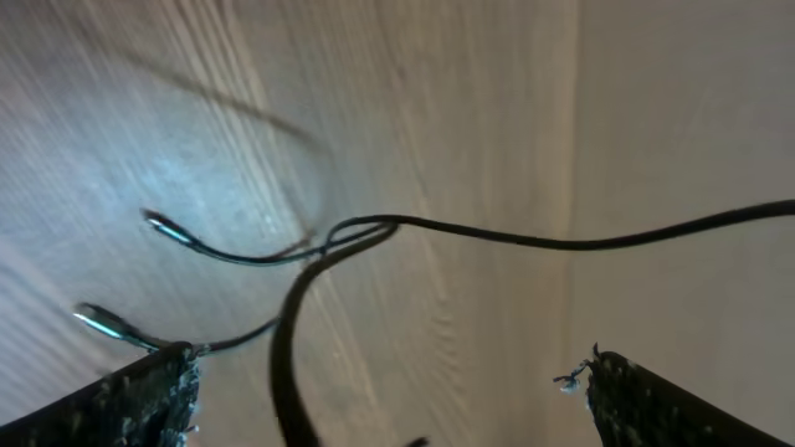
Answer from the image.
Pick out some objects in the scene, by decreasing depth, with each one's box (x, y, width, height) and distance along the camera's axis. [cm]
1. black cable: [270, 224, 129, 223]; 40.2 cm
2. black cable: [143, 210, 235, 57]; 26.6 cm
3. black cable: [73, 303, 206, 53]; 26.2 cm

